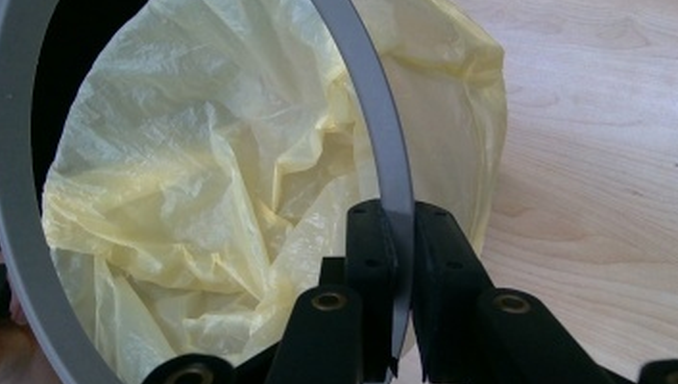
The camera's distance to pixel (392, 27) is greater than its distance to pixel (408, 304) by 8 cm.
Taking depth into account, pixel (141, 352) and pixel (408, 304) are 18 cm apart.
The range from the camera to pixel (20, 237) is 19 cm.
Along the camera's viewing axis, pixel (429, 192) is 18 cm out.
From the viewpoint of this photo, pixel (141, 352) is 22 cm away.
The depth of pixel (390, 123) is 9 cm.
